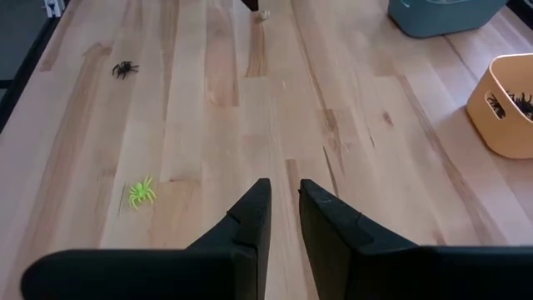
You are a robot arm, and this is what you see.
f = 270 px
Which is in closer range of the fingertips, the small black spider at x=125, y=67 or the green spider at x=141, y=192? Tell me briefly.
Answer:
Nearer: the green spider
